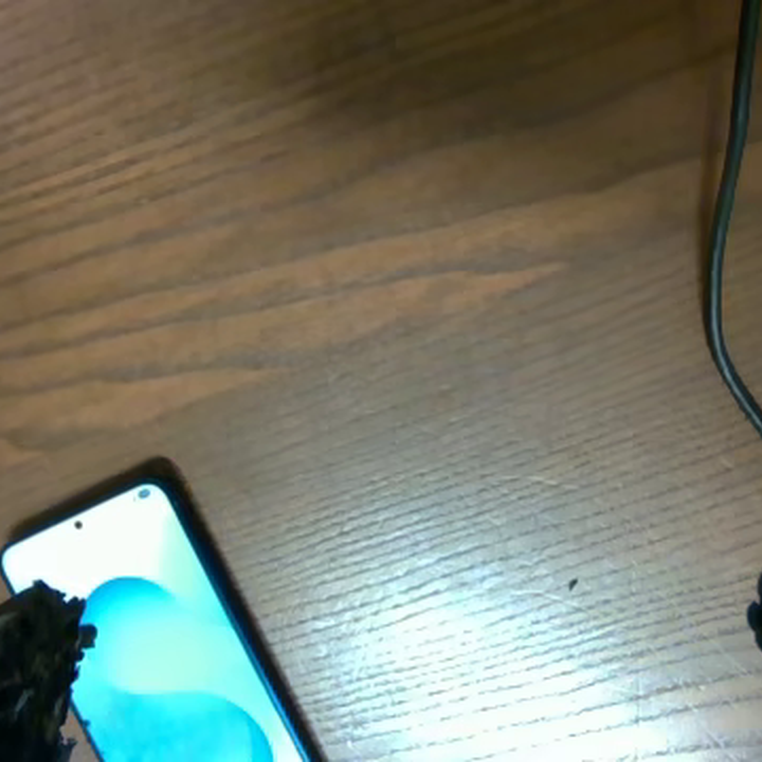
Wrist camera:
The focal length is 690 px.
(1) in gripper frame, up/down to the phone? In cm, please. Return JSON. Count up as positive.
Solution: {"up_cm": -13.7}
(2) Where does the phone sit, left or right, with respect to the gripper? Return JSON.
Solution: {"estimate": "left"}
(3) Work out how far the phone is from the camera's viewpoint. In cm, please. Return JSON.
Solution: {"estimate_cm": 24.8}
